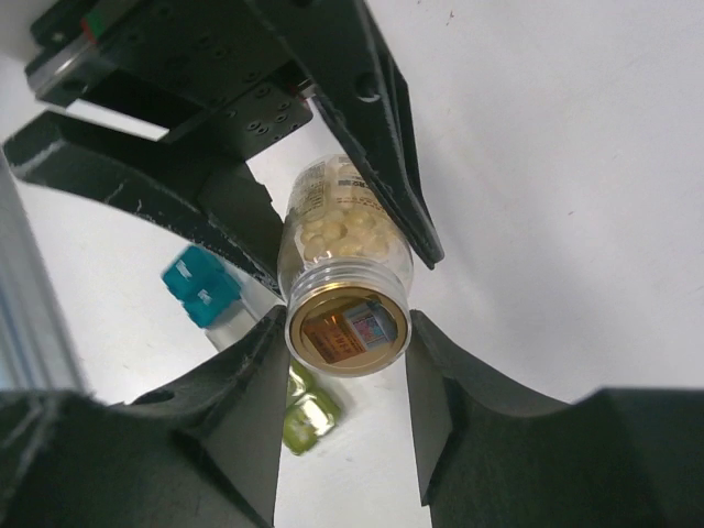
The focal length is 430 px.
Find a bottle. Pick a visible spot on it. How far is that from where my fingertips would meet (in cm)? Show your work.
Where the fingertips would meet: at (349, 317), depth ≈ 14.9 cm
Bottle: at (345, 261), depth ≈ 13.4 cm
Forward = object depth - fingertip depth = 13.4 - 14.9 = -1.5 cm
Right of the fingertips ≈ -0.1 cm
Down from the fingertips ≈ -1.9 cm
Straight-line distance = sqrt(forward^2 + right^2 + down^2) = sqrt((-1.5)^2 + (-0.1)^2 + (-1.9)^2) = 2.4 cm
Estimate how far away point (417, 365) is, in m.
0.093
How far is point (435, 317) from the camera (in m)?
0.300
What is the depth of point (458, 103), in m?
0.307
